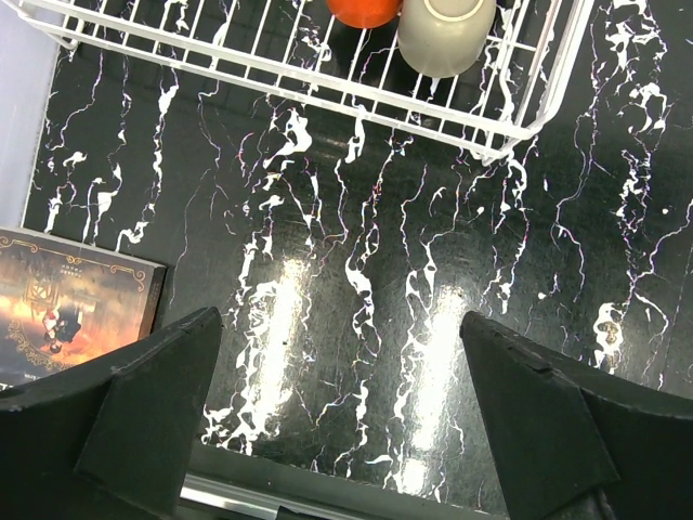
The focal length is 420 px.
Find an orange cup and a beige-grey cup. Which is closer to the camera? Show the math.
Orange cup: at (376, 18), depth ≈ 31.6 cm
Beige-grey cup: at (444, 33), depth ≈ 27.5 cm
Comparison: 27.5 < 31.6
Closer to the camera: beige-grey cup
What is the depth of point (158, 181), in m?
0.383
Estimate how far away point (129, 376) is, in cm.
8.5
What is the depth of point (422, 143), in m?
0.368
